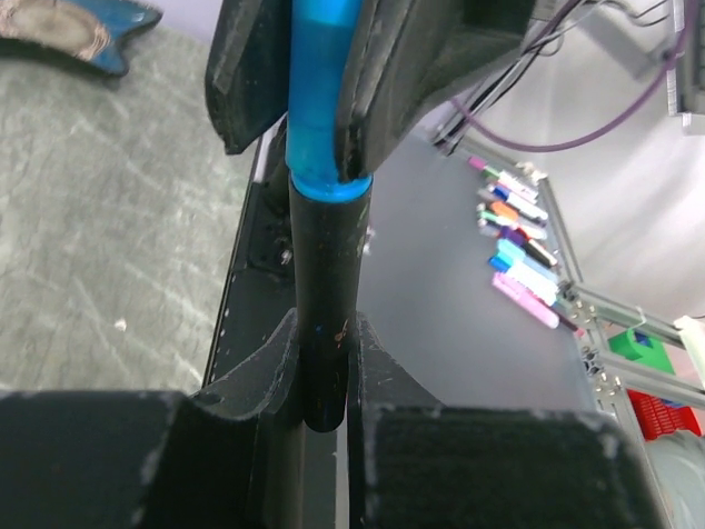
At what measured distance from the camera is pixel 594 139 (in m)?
0.893

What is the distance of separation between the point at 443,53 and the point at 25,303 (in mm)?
355

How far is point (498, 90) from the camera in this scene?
2.174 feet

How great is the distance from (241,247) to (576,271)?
0.591 meters

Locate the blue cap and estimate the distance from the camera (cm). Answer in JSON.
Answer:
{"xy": [324, 99], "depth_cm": 7.2}

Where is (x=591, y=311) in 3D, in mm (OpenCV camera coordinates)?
(377, 75, 685)

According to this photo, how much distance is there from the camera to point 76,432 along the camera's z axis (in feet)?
0.108

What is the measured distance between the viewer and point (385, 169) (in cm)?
62.9

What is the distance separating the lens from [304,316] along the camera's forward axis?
104 mm

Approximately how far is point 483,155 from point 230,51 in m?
0.804

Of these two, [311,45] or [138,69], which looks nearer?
[311,45]

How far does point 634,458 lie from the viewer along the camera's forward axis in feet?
0.106

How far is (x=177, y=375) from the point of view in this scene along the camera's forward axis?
1.131ft

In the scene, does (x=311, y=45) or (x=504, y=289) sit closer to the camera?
(x=311, y=45)

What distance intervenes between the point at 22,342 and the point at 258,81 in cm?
33.3

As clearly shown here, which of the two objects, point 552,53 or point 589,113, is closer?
point 552,53

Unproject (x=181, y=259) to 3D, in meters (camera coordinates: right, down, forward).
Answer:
(-0.158, -0.005, 0.401)

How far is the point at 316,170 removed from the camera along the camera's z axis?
3.17 inches

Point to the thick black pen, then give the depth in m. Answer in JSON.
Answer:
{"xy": [326, 300], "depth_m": 0.099}
